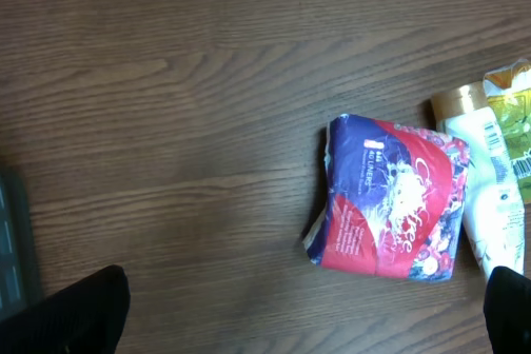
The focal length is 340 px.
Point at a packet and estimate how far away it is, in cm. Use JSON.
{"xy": [387, 227], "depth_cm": 27.9}
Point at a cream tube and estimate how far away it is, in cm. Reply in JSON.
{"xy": [464, 113], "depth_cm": 31.3}
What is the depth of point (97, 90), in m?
0.329
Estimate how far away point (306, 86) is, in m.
0.345
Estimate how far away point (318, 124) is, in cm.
34.4
